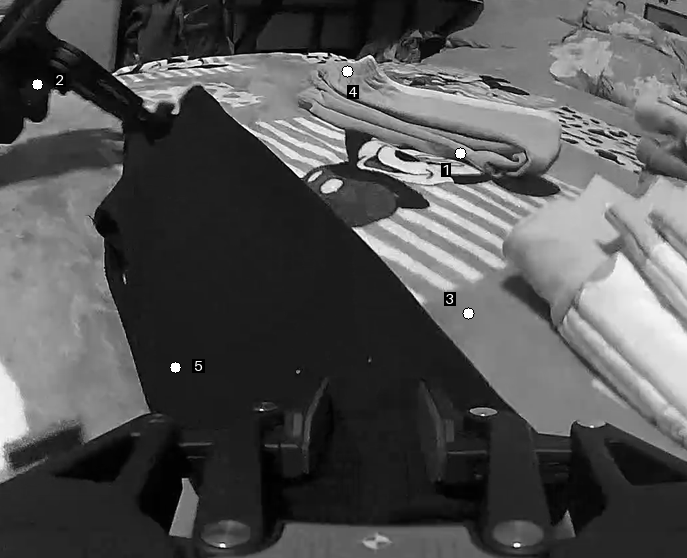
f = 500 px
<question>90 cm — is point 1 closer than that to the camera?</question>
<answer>Yes.</answer>
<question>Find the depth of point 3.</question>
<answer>22.0 cm.</answer>
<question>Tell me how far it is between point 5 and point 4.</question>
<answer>45.2 cm.</answer>
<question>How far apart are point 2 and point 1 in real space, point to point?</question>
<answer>33.7 cm.</answer>
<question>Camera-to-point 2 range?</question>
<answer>26.6 cm.</answer>
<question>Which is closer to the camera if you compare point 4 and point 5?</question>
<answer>Point 5.</answer>
